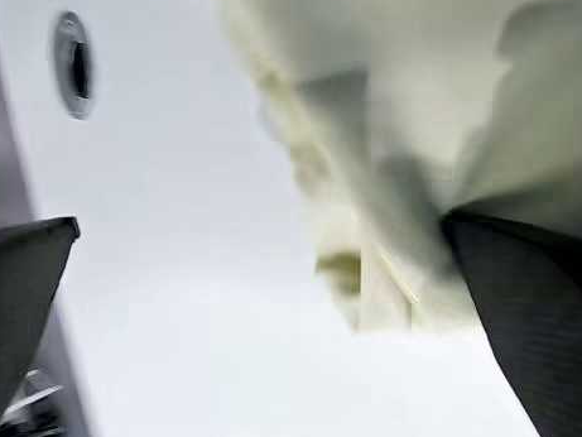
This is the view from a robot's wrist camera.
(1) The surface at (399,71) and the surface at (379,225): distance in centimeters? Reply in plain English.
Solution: It's about 4.4 centimetres.
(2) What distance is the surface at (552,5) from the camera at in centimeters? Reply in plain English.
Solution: Roughly 9.0 centimetres.
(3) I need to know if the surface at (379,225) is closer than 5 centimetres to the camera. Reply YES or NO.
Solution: NO
